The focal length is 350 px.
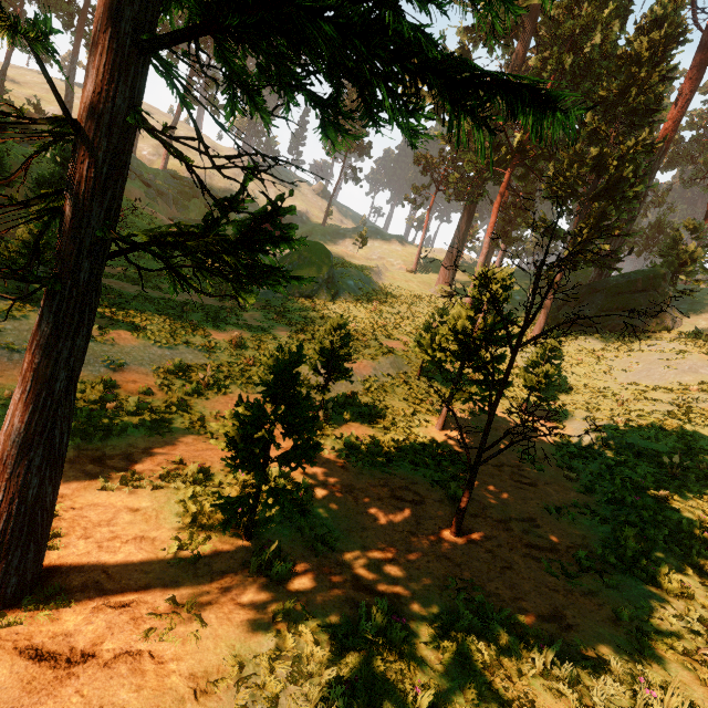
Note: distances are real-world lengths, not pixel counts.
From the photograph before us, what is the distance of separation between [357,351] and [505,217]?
41.2 meters

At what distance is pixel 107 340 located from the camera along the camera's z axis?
12875mm

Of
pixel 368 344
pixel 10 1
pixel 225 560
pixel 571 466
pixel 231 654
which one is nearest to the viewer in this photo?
pixel 231 654

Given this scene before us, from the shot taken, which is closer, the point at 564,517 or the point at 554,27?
the point at 564,517

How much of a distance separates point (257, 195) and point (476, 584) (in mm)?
72534

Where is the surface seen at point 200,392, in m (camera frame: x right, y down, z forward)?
(-5.41, 1.35, 12.51)

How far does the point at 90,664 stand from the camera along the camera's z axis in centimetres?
381

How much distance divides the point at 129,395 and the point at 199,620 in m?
8.33

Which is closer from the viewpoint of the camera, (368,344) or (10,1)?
(368,344)

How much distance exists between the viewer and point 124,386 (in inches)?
448

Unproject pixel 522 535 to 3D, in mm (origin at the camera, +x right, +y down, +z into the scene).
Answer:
(3880, 4185, 8141)

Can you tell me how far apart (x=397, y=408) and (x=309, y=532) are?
8051 millimetres

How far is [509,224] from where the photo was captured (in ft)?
160

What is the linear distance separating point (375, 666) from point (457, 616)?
180cm

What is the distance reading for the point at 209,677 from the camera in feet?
13.1

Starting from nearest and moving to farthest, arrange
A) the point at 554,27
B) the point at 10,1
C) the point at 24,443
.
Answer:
the point at 24,443 → the point at 554,27 → the point at 10,1

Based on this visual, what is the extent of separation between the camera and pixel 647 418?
15.2m

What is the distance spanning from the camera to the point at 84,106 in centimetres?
362

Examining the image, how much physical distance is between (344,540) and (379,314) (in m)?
21.4

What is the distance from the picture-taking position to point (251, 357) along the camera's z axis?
15422 mm

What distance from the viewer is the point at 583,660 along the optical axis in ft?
16.8

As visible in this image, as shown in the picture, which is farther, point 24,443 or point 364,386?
point 364,386

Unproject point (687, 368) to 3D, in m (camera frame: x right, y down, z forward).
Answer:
(19.42, 0.87, 20.61)
